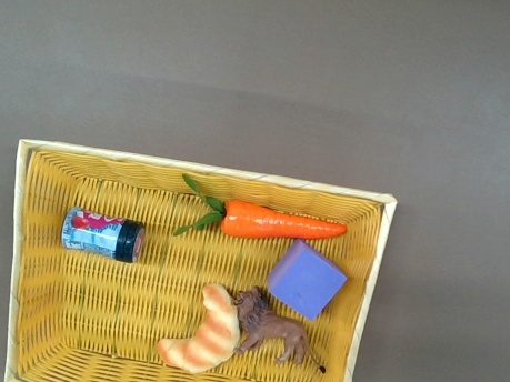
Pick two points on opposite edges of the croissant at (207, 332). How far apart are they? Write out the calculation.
Physical span ~ 9.8 cm
Edges: (180, 366), (232, 304)
Span in pixels = sqrt((232 - 180)**2 + (366 - 304)**2) = 81 px
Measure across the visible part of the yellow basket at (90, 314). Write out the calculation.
Physical span ~ 38.2 cm
Edges: (13, 266), (364, 322)
Span in pixels = sqrt((364 - 13)**2 + (322 - 266)**2) = 355 px
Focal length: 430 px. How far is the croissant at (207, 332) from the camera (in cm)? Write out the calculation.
Distance = focal length * physical span / span in pixels = 430 * 9.8 / 81 = 52.0 cm
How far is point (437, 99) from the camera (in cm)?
48.4
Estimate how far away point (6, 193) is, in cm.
50.3
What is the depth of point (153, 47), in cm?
47.3
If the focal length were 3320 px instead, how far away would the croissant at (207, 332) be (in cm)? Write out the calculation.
Distance = focal length * physical span / span in pixels = 3320 * 9.8 / 81 = 401.7 cm
